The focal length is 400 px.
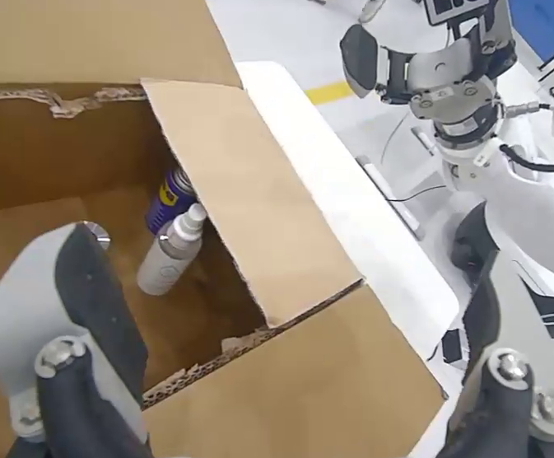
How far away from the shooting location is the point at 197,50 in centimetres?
38.7

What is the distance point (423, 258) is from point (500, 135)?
14.56 inches

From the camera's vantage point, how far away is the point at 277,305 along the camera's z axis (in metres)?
0.292

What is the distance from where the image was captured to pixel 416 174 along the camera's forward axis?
2170 millimetres

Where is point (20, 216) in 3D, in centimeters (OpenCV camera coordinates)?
(-24.8, -1.3, 38.1)

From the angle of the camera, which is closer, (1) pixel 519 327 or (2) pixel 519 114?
(1) pixel 519 327

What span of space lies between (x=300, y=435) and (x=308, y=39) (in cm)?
240.3

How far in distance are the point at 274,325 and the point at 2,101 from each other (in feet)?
0.807

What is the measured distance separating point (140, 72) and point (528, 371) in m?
0.352

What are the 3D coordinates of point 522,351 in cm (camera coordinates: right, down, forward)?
(5.7, 2.8, 8.7)

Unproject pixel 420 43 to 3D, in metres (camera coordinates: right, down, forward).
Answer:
(1.269, -1.651, 3.434)

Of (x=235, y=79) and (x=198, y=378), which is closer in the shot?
(x=198, y=378)

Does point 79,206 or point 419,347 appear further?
point 419,347

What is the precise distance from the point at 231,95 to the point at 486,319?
0.345 meters

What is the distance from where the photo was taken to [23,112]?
28.8 centimetres

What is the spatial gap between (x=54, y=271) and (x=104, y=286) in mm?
17

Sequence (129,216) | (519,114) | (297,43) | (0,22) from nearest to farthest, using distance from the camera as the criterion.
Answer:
(0,22)
(519,114)
(129,216)
(297,43)

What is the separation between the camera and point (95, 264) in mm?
104

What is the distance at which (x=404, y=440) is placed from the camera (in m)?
0.280

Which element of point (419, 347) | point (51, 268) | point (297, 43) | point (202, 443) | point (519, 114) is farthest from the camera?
point (297, 43)

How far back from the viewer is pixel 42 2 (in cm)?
30.3

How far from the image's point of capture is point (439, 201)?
2.127 m

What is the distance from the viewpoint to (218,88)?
1.269 ft
